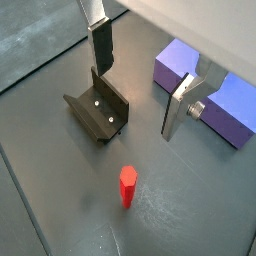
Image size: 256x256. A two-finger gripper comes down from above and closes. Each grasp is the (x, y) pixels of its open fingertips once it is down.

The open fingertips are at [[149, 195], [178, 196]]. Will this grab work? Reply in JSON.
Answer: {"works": false, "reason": "misses"}

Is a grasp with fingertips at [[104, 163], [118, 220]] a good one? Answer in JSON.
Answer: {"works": false, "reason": "slips"}

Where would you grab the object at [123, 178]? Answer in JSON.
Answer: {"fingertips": [[112, 186], [143, 187]]}

